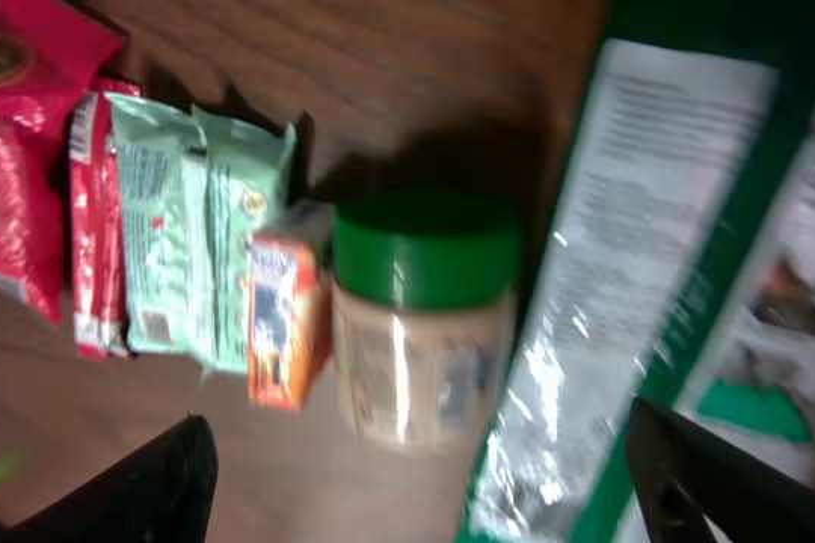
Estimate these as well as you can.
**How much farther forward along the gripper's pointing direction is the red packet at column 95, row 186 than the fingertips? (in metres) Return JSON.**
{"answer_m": 0.152}

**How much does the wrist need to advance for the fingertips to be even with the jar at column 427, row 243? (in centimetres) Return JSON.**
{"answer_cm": 6.3}

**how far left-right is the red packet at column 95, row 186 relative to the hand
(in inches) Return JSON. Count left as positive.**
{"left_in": 5.8}

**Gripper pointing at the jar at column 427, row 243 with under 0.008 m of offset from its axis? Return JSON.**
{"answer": false}

